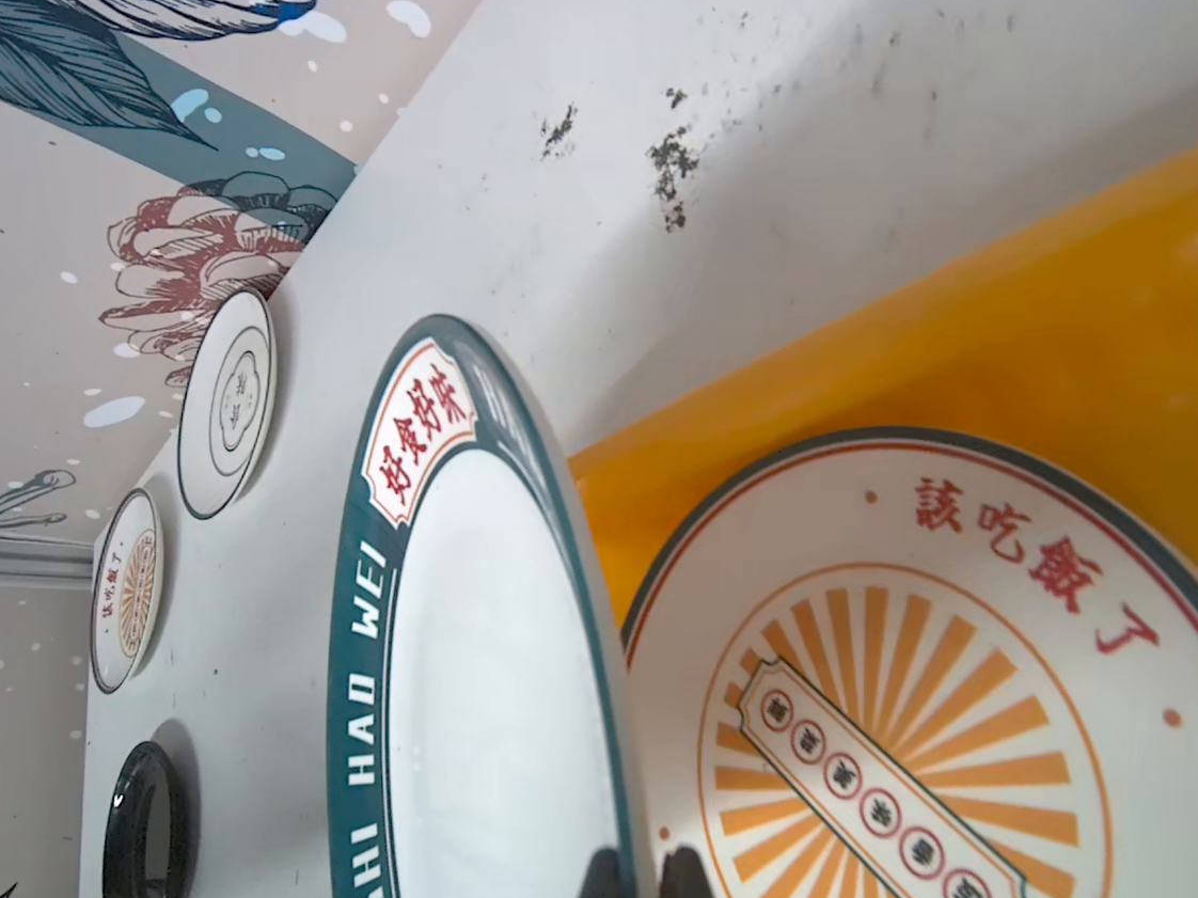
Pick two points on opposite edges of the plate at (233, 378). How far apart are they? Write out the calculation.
Actual size: about 18.2 cm
Opposite edges: (204, 517), (251, 290)
Apparent size = sqrt((251 - 204)^2 + (517 - 290)^2) = 232 px
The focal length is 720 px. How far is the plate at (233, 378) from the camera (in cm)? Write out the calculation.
Distance from the camera = focal length * actual size / apparent size = 720 * 18.2 / 232 = 56.5 cm
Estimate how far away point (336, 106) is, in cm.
50.5
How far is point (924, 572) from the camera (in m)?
0.190
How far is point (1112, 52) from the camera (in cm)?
21.4
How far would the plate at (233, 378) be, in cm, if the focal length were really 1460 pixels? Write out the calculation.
Distance from the camera = focal length * actual size / apparent size = 1460 * 18.2 / 232 = 114.5 cm
